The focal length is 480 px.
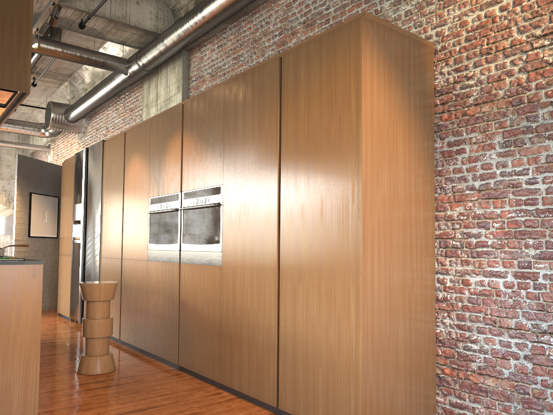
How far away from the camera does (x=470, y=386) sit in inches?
140

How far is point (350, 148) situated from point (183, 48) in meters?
4.48

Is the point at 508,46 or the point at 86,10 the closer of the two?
the point at 508,46

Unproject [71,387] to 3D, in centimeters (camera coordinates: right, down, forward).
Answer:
(-199, 159, 463)

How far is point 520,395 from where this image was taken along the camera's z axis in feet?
10.7

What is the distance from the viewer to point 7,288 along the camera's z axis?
3389 millimetres

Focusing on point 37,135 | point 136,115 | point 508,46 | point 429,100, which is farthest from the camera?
point 37,135

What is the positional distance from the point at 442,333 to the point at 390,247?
90cm

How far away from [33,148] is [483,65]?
42.9 feet

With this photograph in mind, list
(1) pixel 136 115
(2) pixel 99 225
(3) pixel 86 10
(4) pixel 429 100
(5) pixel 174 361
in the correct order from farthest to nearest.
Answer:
1. (1) pixel 136 115
2. (2) pixel 99 225
3. (3) pixel 86 10
4. (5) pixel 174 361
5. (4) pixel 429 100

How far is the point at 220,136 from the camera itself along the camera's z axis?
15.6 ft

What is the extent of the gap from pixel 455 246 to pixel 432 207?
1.15 ft

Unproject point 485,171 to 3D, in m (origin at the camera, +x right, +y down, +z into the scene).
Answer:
(1.55, -0.38, 3.54)

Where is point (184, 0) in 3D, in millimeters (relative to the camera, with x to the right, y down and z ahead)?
(-1381, -3329, 7177)

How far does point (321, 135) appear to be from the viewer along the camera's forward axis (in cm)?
361

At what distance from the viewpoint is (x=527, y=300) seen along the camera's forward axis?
10.7 feet

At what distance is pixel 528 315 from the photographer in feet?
10.6

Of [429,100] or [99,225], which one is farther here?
[99,225]

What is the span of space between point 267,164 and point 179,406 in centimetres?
222

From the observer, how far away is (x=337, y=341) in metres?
3.39

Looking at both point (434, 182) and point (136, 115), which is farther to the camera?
point (136, 115)

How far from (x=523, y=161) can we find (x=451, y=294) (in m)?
1.12

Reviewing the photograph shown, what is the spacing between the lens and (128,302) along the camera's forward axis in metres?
6.47
